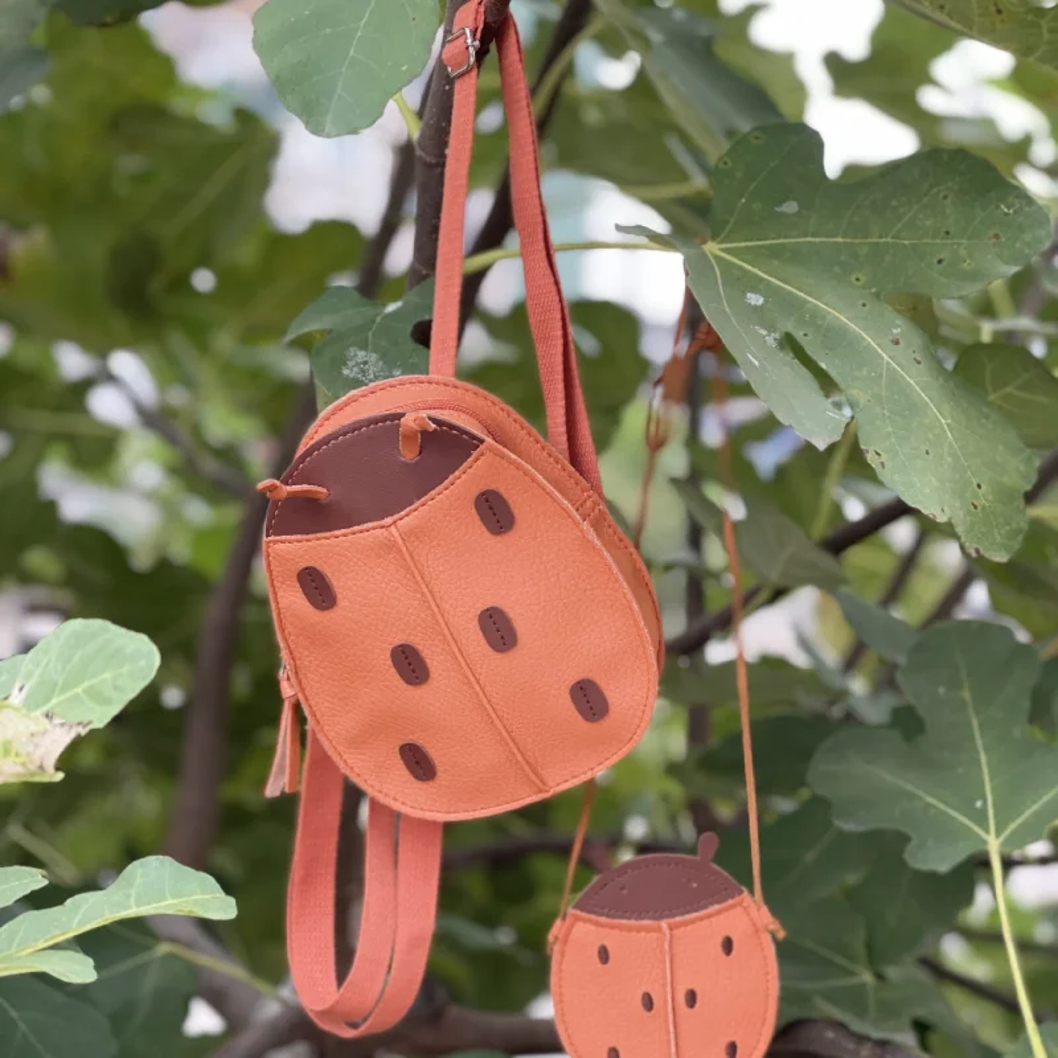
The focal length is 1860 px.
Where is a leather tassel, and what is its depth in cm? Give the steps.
Pixel: (286, 746)
Endpoints: (283, 792), (284, 671)
Apparent span = sqrt((284 - 283)^2 + (792 - 671)^2) = 121 px
Actual span ≈ 6.7 cm
Depth = focal length * actual span / apparent span = 1860 * 6.7 / 121 = 103.0 cm
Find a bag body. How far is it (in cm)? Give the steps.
Pixel: (455, 603)
Endpoints: (348, 397), (554, 790)
Apparent span = sqrt((554 - 348)^2 + (790 - 397)^2) = 444 px
Actual span ≈ 22.5 cm
Depth = focal length * actual span / apparent span = 1860 * 22.5 / 444 = 94.3 cm
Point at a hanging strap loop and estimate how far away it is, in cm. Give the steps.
Pixel: (380, 914)
Endpoints: (314, 734), (366, 1033)
Apparent span = sqrt((366 - 314)^2 + (1033 - 734)^2) = 303 px
Actual span ≈ 17.0 cm
Depth = focal length * actual span / apparent span = 1860 * 17.0 / 303 = 104.4 cm
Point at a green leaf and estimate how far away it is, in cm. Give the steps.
Pixel: (845, 320)
Endpoints: (758, 130), (1016, 546)
Apparent span = sqrt((1016 - 758)^2 + (546 - 130)^2) = 490 px
Actual span ≈ 26.6 cm
Depth = focal length * actual span / apparent span = 1860 * 26.6 / 490 = 101.0 cm
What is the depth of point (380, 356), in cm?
101.6
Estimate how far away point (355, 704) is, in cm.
97.8
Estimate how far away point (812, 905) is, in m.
1.26
